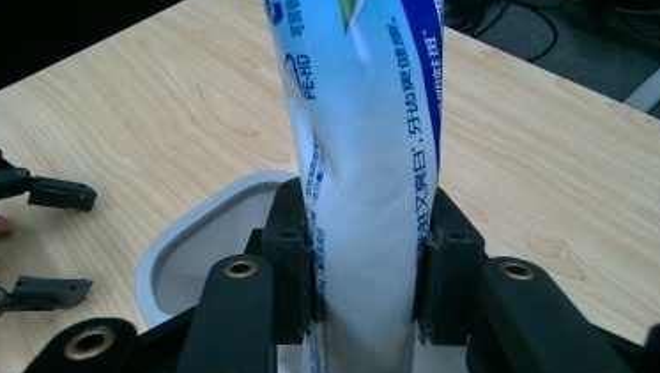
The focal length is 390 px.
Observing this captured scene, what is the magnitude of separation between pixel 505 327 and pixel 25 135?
1.366 feet

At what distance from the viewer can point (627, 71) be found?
4.151ft

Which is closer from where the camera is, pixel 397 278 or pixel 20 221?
pixel 397 278

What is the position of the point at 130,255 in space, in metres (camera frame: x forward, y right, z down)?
(0.266, -0.140, 0.049)

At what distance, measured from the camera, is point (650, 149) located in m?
0.30

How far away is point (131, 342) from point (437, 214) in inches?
2.52

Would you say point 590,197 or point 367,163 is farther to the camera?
point 590,197

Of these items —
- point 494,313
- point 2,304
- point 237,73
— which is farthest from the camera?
point 237,73

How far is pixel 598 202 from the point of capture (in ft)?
0.89

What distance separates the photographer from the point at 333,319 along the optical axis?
0.08m

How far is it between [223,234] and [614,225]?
10.15 inches

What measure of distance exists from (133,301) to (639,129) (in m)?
0.40

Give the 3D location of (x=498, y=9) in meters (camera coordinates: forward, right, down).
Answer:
(1.489, 0.642, -0.677)

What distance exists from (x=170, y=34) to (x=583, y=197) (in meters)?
0.42

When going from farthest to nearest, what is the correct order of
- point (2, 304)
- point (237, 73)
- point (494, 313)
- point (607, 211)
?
point (237, 73) > point (607, 211) > point (2, 304) > point (494, 313)

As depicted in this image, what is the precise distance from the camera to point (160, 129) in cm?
33.4

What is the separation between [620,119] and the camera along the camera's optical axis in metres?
0.32

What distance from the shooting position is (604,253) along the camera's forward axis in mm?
249

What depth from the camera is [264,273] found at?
0.07 metres

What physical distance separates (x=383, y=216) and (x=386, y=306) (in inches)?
0.78

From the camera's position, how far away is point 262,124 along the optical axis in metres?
0.33

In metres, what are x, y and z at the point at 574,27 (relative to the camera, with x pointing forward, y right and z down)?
(1.413, 0.886, -0.578)

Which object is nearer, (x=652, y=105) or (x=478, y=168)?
(x=478, y=168)
